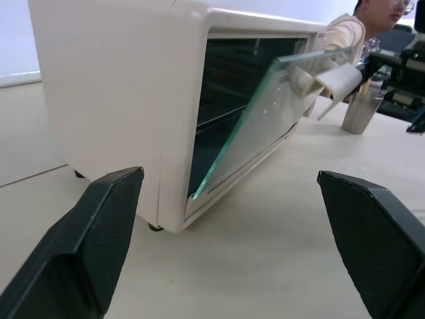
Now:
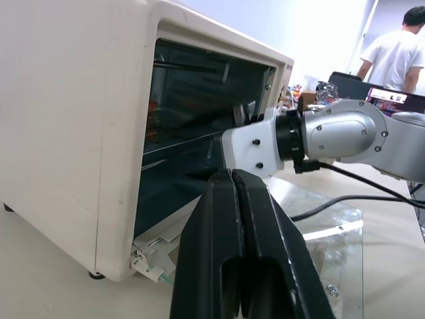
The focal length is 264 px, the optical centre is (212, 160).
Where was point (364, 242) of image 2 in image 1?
hidden
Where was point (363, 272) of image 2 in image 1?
hidden
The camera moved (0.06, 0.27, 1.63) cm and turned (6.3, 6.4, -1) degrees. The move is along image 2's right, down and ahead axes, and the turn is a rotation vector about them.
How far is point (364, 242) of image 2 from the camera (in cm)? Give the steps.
In image 1: hidden, so can't triangulate
Depth by eye ≈ 31.1 cm
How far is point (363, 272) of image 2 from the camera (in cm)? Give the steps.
In image 1: hidden, so can't triangulate
Depth by eye ≈ 26.7 cm
